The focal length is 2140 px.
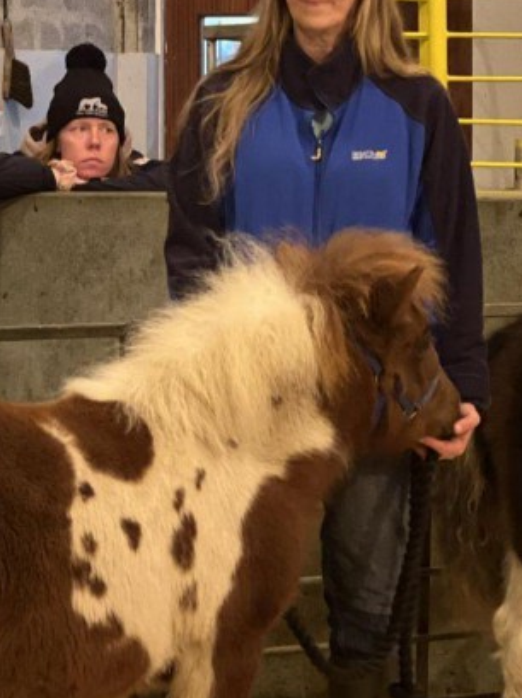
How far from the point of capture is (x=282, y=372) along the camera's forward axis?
3.90 meters

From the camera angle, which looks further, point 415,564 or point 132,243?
point 132,243

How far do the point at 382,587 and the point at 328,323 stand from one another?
2.15ft

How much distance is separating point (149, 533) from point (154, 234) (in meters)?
2.55

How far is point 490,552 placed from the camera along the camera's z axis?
16.9ft

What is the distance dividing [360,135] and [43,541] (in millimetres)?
1026

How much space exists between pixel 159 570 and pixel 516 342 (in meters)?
1.51

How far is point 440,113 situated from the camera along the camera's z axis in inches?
164

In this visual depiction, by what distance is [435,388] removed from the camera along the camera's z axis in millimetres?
4040

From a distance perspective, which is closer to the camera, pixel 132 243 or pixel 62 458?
pixel 62 458

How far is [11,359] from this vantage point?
660 cm

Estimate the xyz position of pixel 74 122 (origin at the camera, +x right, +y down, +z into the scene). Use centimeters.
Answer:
(-59, -72, 677)

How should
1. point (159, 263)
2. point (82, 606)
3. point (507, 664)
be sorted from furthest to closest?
point (159, 263), point (507, 664), point (82, 606)

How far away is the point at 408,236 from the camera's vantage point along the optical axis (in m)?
4.02

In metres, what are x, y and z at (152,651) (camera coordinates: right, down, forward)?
(-0.19, 0.54, 3.82)

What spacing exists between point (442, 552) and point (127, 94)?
19.5ft

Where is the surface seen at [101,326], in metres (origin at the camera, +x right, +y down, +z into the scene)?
(-0.36, -0.05, 4.82)

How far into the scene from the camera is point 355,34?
4111mm

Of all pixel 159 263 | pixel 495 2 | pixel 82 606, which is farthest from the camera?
pixel 495 2

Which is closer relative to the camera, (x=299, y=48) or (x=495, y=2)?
(x=299, y=48)

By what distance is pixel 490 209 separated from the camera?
587 cm

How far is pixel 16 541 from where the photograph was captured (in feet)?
12.0

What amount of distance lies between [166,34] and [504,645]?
6474 mm
